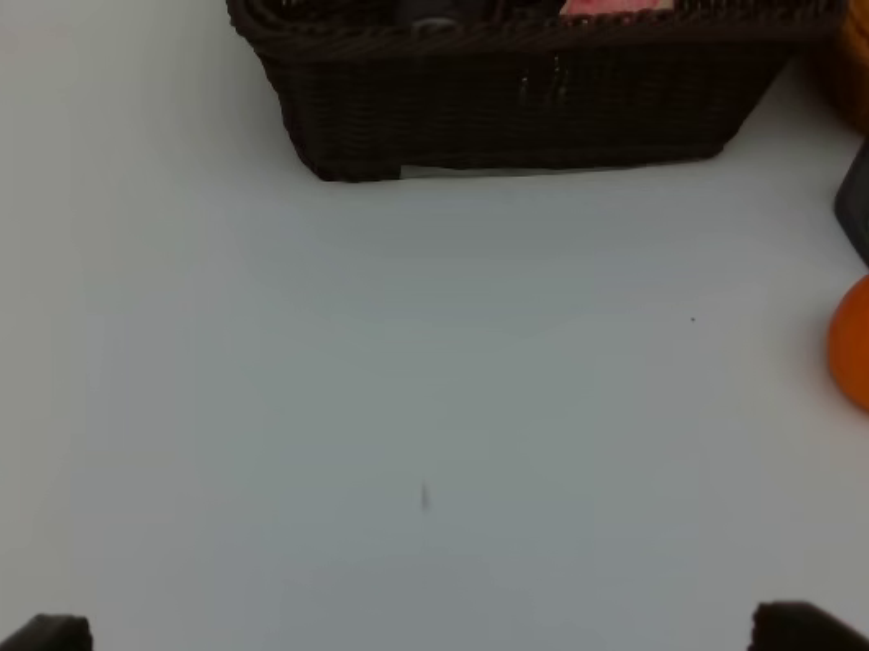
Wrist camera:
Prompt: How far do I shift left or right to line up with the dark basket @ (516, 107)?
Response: right: 0.06m

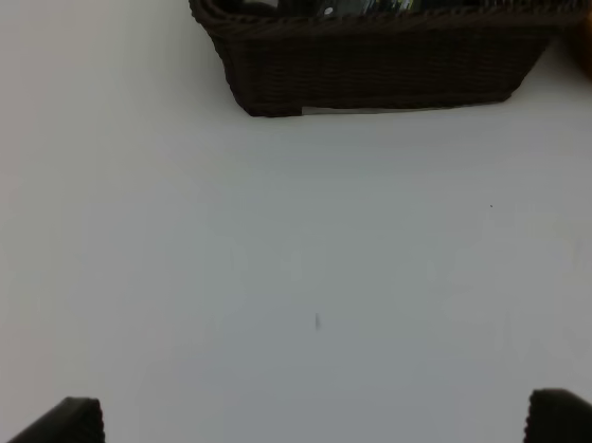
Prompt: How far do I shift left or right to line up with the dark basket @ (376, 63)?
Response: right: 0.06m

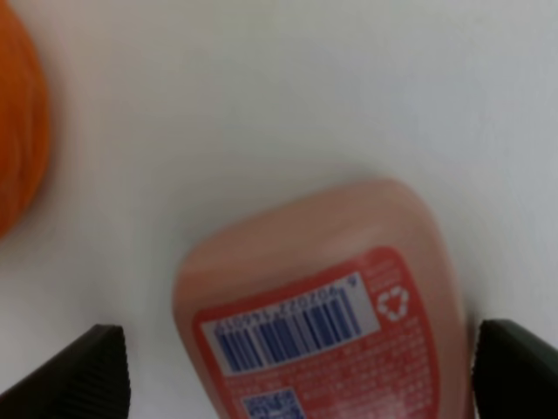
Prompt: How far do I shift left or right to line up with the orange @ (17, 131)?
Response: left: 0.06m

